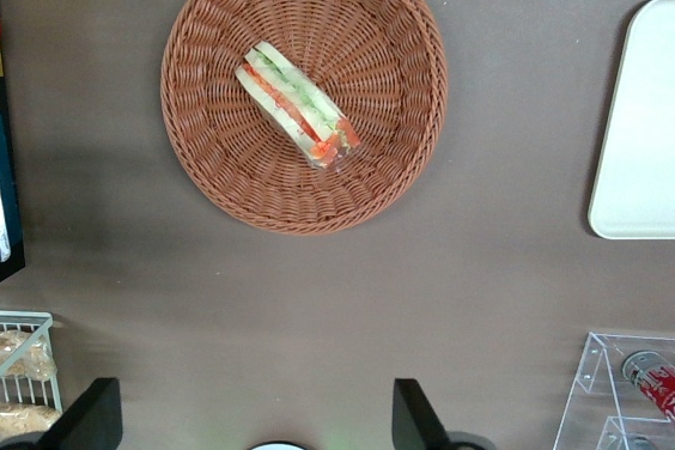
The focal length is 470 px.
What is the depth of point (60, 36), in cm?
51.3
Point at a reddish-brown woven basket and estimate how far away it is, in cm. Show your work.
Location: (346, 18)
Edge pixels: (162, 89), (445, 89)
Span in the image = 445 - 162 = 283 px
True span ≈ 29.0 cm
Depth = focal length * true span / span in the image = 470 * 29.0 / 283 = 48.2 cm
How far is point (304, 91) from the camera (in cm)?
43.8
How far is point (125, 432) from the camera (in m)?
0.707
